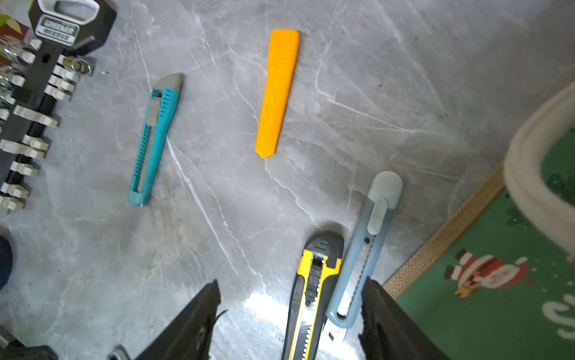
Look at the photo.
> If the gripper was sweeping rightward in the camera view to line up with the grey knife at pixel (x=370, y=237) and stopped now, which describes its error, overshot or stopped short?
Stopped short.
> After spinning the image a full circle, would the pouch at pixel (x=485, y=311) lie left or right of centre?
Right.
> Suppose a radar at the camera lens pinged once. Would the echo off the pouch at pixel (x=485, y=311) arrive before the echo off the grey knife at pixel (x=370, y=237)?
Yes.
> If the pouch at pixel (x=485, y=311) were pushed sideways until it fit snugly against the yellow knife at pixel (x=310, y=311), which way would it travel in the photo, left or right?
Left.
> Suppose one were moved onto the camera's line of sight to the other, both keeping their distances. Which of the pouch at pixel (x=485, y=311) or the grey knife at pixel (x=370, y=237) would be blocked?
The grey knife.
